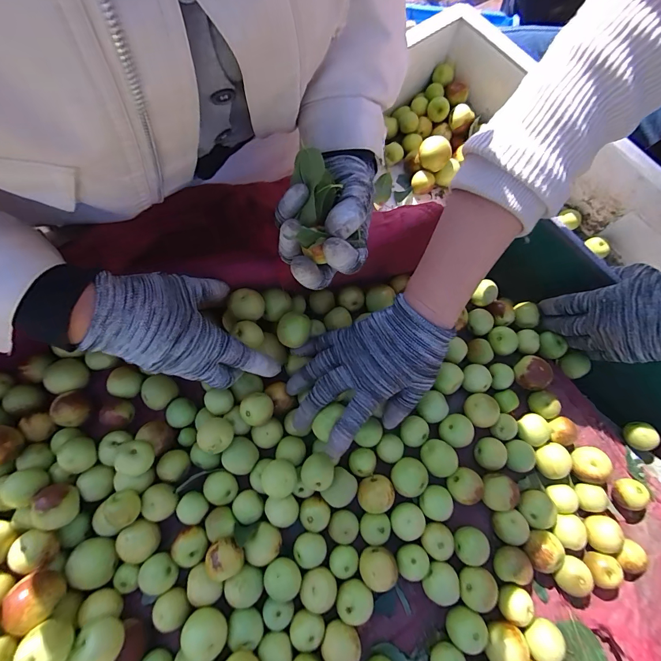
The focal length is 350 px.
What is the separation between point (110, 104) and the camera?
170mm

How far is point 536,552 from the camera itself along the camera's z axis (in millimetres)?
340

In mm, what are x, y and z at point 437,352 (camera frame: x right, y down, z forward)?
(98, 20, 325)

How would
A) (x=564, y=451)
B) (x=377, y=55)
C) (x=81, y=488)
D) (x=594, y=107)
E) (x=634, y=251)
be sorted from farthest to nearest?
1. (x=634, y=251)
2. (x=564, y=451)
3. (x=81, y=488)
4. (x=377, y=55)
5. (x=594, y=107)

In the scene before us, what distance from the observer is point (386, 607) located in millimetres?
343

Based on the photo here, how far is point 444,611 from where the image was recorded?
0.341 meters

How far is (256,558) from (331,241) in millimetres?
285

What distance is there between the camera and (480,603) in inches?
12.63

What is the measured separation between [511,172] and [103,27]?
261 mm

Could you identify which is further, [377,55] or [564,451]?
[564,451]

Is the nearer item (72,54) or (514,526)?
(72,54)

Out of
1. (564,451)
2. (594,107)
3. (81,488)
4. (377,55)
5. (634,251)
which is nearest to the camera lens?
(594,107)

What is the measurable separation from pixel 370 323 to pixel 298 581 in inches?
9.66

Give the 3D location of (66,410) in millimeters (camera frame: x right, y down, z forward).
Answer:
(-254, 78, 341)

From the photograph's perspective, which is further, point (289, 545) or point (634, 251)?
point (634, 251)

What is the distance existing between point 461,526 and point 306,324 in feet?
0.839

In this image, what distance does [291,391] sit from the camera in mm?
358

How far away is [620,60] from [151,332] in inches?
14.63

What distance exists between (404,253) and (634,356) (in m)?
0.254

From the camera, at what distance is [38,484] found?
324 millimetres

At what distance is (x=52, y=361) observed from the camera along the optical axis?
1.182ft

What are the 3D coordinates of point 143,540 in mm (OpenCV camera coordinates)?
(-171, 191, 323)

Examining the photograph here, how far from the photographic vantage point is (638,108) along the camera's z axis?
0.256 metres
